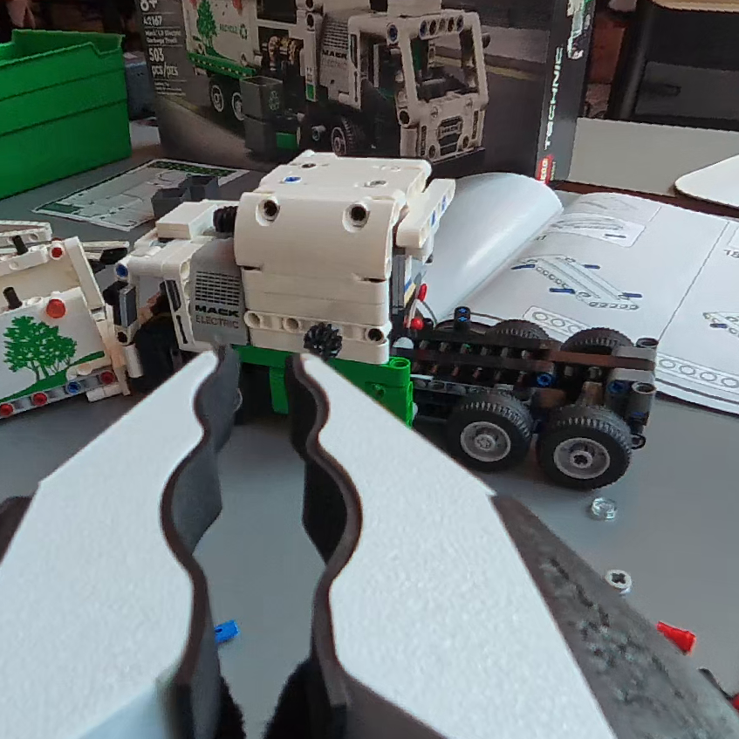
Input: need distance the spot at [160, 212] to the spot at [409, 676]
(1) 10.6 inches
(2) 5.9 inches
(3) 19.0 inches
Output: 3
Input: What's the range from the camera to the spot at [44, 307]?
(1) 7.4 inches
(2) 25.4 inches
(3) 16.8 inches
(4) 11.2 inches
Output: 4
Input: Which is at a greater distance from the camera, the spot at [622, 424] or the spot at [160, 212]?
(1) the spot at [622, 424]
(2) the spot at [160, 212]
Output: 2
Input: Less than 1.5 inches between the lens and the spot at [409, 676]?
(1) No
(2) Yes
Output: 1
